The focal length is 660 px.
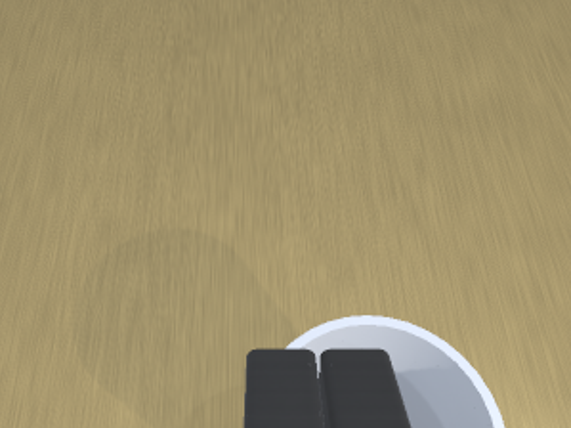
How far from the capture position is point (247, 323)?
314 mm

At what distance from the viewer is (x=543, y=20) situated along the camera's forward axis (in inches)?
16.63

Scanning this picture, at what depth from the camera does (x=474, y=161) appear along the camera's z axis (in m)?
0.363

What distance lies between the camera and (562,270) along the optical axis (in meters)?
0.329

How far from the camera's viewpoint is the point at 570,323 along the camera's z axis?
0.314 meters

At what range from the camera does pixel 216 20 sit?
1.393 ft

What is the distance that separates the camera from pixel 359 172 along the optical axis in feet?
1.179

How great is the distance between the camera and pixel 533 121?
378mm

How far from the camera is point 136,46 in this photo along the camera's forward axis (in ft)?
1.351
